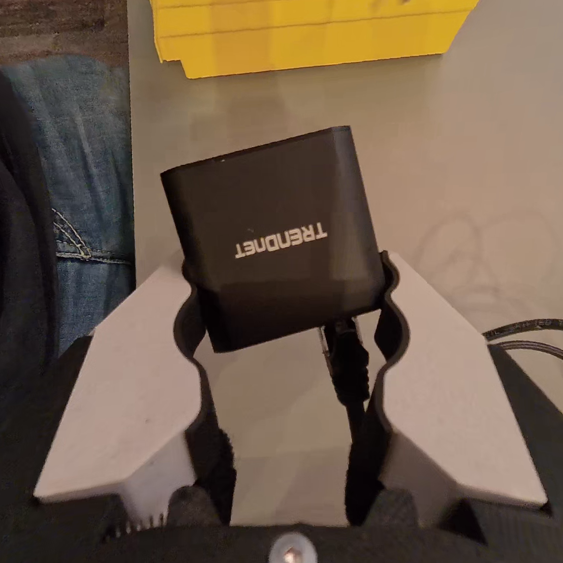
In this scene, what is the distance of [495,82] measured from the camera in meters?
0.400

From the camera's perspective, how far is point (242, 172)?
104mm

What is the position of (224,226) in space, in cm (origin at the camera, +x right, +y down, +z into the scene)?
(-1.5, -1.4, 10.5)

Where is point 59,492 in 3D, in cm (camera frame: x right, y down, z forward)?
(-3.4, 3.2, 6.1)

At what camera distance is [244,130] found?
14.76 inches

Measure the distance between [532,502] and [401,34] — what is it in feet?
1.364

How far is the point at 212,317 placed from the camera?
10.9 cm

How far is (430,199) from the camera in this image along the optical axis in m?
0.353

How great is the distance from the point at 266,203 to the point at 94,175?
32.6 centimetres

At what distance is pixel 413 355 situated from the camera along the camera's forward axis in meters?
0.085

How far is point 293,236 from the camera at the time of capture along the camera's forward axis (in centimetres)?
10.6

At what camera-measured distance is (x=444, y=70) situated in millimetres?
404

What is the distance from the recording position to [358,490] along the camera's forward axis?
0.270 metres

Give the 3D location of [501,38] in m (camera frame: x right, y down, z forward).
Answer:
(0.234, -0.259, 0.420)

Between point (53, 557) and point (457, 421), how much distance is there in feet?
0.217
